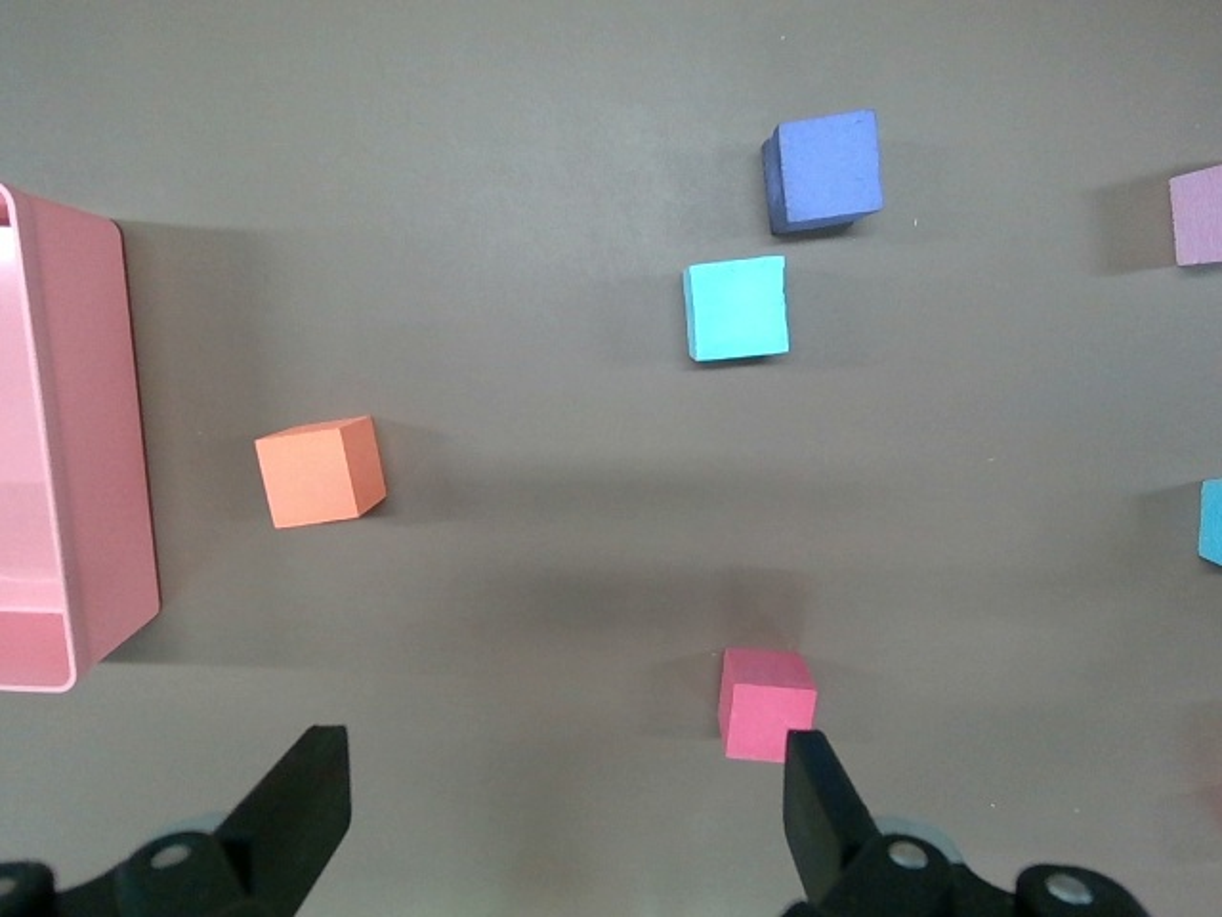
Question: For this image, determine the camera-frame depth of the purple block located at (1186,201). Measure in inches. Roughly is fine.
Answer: 19 in

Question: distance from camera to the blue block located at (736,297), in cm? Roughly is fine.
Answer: 46 cm

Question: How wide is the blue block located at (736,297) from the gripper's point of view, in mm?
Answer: 62 mm

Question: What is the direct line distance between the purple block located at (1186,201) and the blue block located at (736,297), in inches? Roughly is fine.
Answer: 12 in

